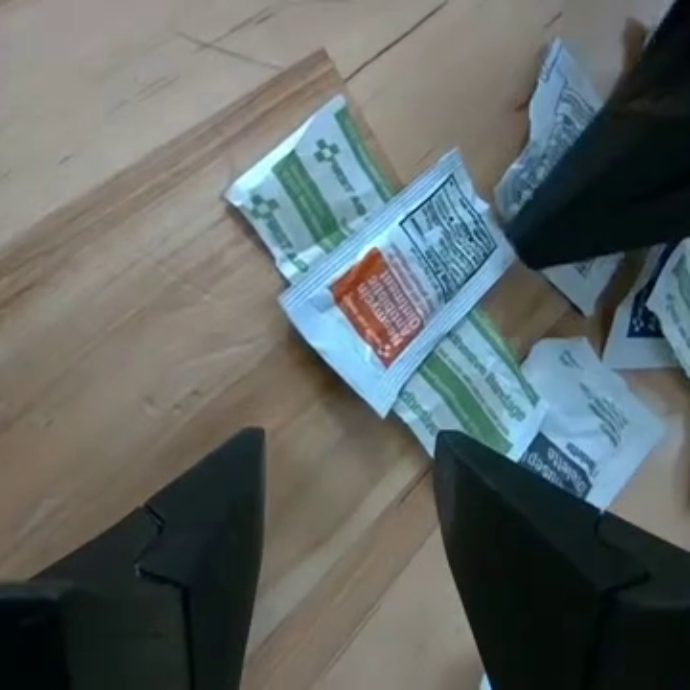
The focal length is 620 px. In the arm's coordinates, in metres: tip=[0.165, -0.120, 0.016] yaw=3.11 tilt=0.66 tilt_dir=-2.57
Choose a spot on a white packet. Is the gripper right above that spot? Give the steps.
White packet: at (374, 305)
Going straight down, the gripper lands at: (296, 445)
Error right in the picture ≈ 0.018 m
Error up in the picture ≈ 0.029 m
Picture right, in the arm's axes = (cos(yaw), sin(yaw)) = (cos(3.11), sin(3.11)) = (-1.000, 0.032)
Picture up, in the arm's axes = (-sin(yaw), cos(yaw)) = (-0.032, -1.000)
Move = error right × picture right + error up × picture up = 0.018 × (-1.000, 0.032) + 0.029 × (-0.032, -1.000) = (-0.019, -0.028) m
Target = tip + move = (0.165, -0.120) + (-0.019, -0.028) = (0.146, -0.148) m
Length of the move = √((-0.019)² + (-0.028)²) = 0.034 m
Lined up (within 0.02 m)? 0.034 ≥ 0.02, so no
